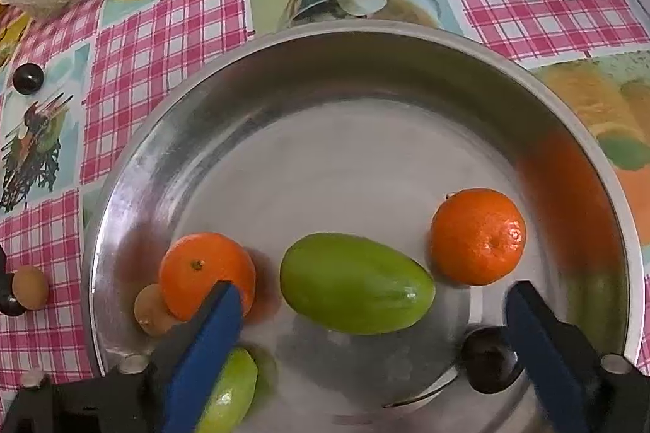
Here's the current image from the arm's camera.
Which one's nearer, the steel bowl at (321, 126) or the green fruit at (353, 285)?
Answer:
The nearer one is the green fruit.
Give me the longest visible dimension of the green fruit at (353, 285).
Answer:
Somewhere around 6 cm.
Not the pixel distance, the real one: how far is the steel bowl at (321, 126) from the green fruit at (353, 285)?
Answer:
My estimate is 8 cm.
